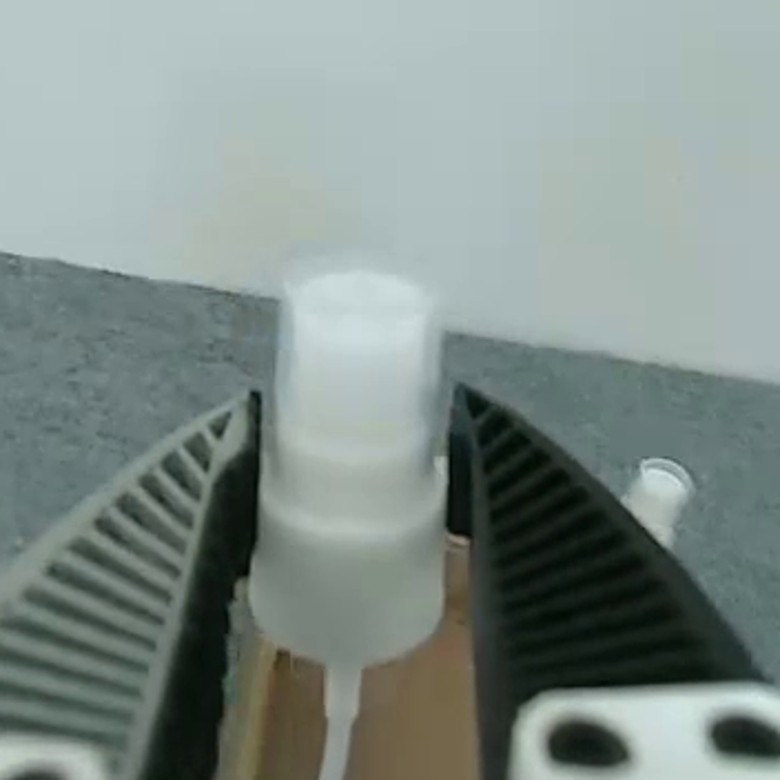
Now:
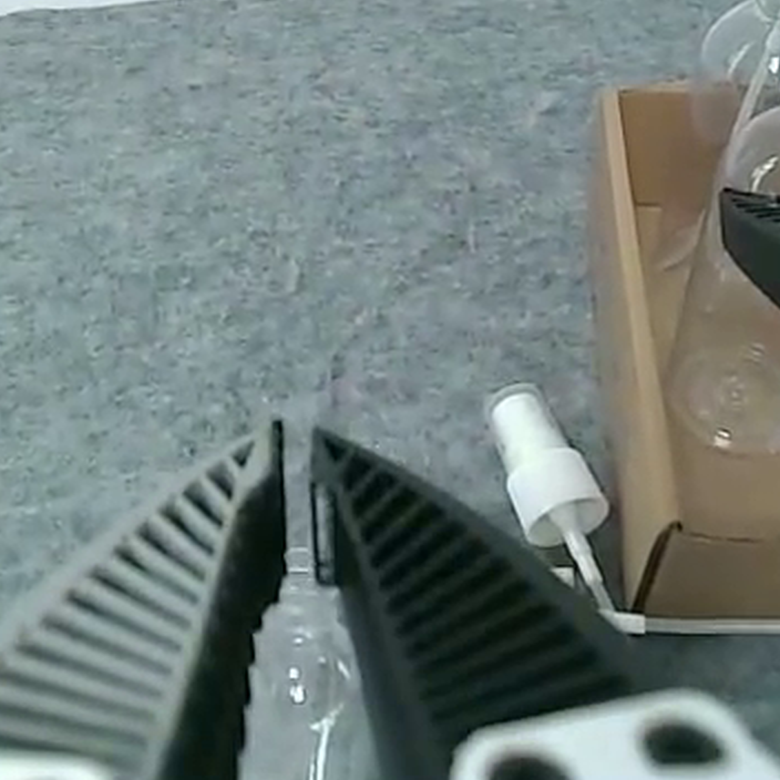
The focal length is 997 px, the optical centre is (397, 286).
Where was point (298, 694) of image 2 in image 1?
out of view
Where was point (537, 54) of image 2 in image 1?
hidden
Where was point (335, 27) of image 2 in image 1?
[102, 324]
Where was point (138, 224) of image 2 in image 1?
out of view
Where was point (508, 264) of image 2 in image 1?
hidden
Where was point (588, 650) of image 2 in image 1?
on the gripper
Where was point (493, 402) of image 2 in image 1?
hidden
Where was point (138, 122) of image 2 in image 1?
out of view
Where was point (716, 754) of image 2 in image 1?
on the gripper
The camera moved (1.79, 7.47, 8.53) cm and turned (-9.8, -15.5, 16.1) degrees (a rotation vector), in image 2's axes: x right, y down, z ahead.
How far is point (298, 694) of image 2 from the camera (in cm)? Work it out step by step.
In image 1: out of view, so can't triangulate
Estimated depth ≈ 27.3 cm
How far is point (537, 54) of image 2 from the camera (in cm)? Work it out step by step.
In image 1: hidden, so can't triangulate
Estimated depth ≈ 46.6 cm
